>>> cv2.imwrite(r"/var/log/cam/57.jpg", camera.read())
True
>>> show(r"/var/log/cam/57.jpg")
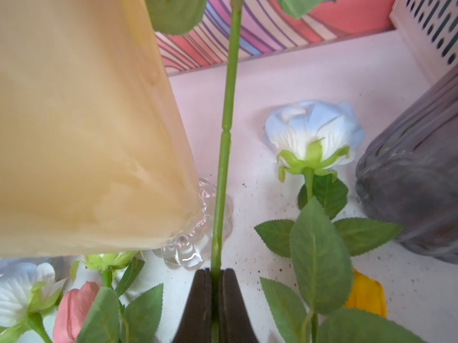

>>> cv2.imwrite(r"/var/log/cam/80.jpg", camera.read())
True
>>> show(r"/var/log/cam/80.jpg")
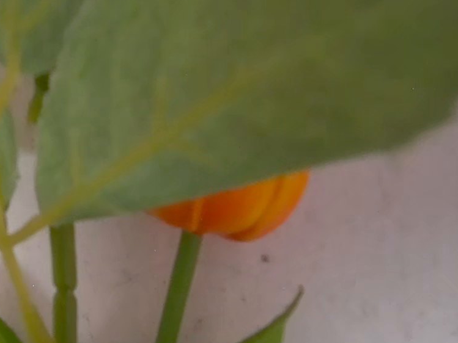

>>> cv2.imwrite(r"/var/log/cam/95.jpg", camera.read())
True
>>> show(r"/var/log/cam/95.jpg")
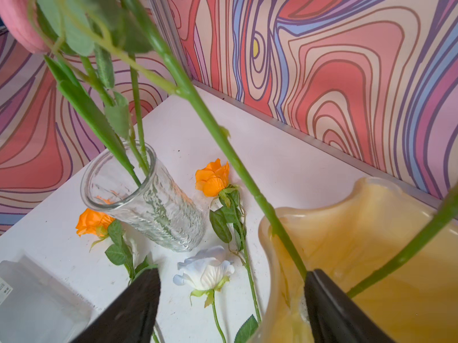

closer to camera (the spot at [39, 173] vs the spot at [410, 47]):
The spot at [410, 47].
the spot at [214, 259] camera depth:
28 centimetres.
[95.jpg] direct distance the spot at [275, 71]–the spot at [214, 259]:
37 centimetres.
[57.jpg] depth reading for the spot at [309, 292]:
13 centimetres.
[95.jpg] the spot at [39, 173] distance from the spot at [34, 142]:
8 centimetres.
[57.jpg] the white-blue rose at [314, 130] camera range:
16 centimetres.
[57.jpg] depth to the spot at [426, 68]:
23 centimetres.
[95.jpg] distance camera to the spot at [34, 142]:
45 centimetres.
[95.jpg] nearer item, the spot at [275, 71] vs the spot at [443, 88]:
The spot at [443, 88].
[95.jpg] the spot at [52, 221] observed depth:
43 centimetres.
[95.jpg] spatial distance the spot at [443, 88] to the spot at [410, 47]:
7 centimetres.
